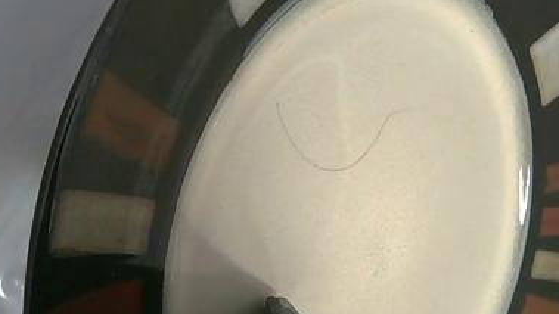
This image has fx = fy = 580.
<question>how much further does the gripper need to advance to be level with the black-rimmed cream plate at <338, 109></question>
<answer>Along where the gripper points, the separation between its tips and the black-rimmed cream plate at <338, 109> is 0.029 meters.</answer>
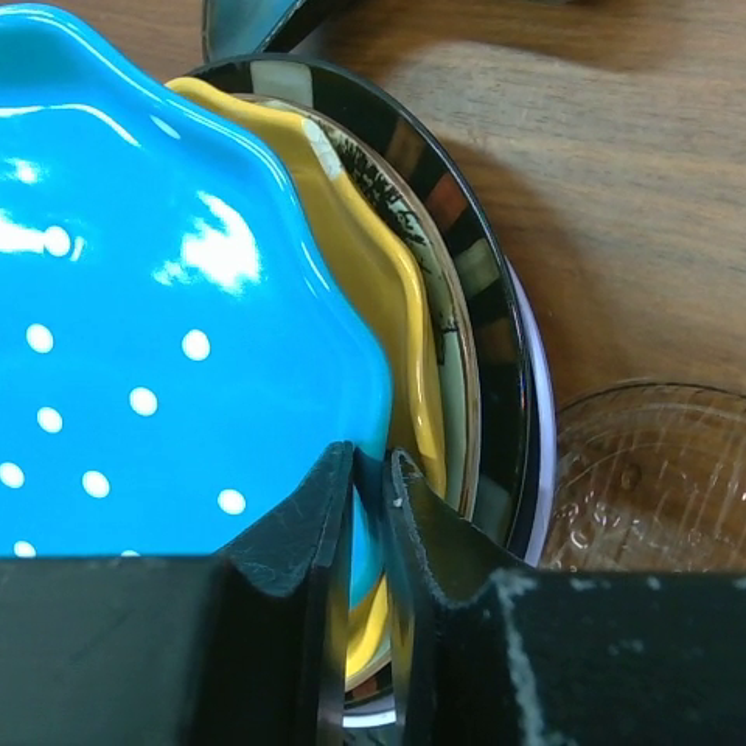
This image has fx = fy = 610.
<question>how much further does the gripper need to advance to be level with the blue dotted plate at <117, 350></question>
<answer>Along where the gripper points, the separation between its tips and the blue dotted plate at <117, 350> is 0.026 meters.</answer>
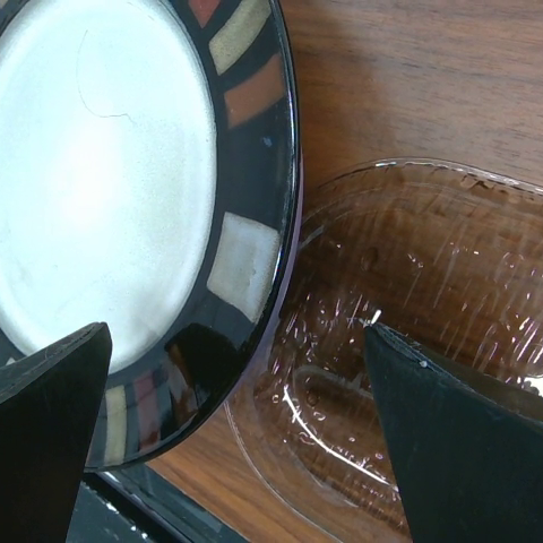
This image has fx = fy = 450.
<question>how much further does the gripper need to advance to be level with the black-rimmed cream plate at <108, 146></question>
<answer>Along where the gripper points, the separation between its tips and the black-rimmed cream plate at <108, 146> is 0.070 meters.</answer>
